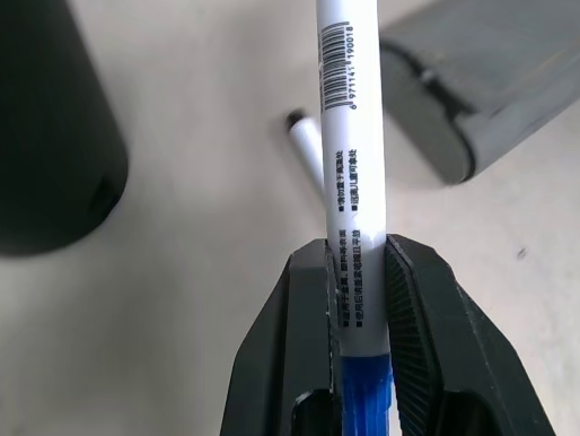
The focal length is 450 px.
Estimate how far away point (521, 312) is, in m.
0.159
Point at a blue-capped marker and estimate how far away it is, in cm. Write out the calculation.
Position in the image: (352, 111)
Opposite edges: (326, 213), (384, 211)
Size in the image = √((384 - 326)² + (213 - 211)²) = 58 px
Actual size ≈ 1.3 cm
Distance = focal length · actual size / size in the image = 450 · 1.3 / 58 = 10.1 cm
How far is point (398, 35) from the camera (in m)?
0.163
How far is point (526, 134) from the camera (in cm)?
17.1
